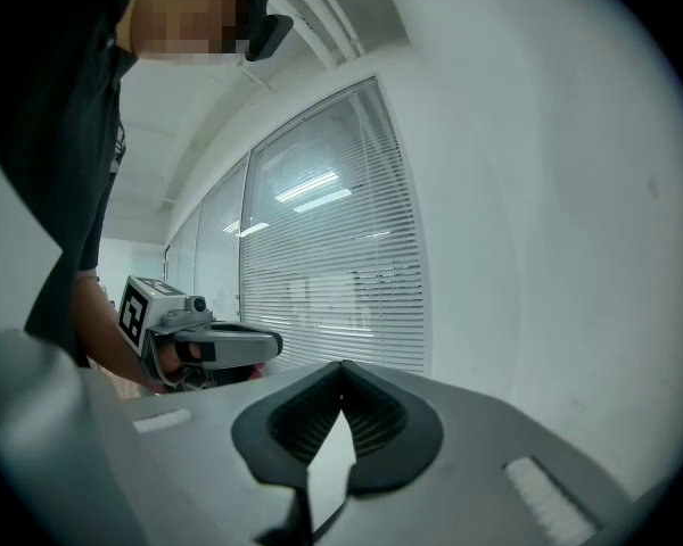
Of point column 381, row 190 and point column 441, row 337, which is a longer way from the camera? point column 381, row 190
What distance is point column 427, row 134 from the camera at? 57.1 cm
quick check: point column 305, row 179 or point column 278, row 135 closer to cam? point column 305, row 179
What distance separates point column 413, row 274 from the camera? 58.4 cm
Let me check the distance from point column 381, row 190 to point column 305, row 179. 46.3 cm
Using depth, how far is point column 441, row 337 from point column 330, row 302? 45.3 cm
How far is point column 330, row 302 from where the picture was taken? 73.5 cm
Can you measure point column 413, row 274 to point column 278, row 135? 140.1 cm
